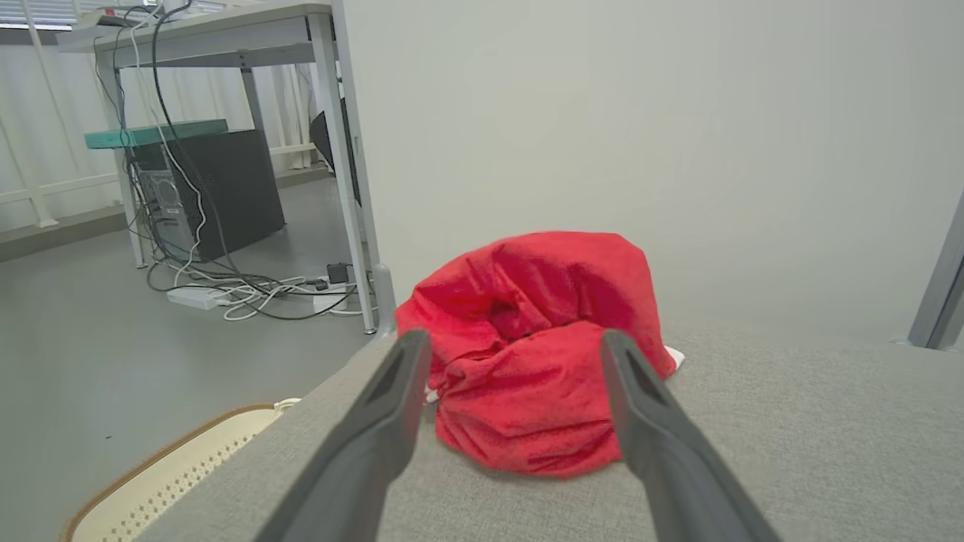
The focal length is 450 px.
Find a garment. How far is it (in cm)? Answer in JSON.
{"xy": [534, 347], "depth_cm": 25.5}
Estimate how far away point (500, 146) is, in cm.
75.8
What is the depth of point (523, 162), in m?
0.754
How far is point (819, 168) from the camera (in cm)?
60.4
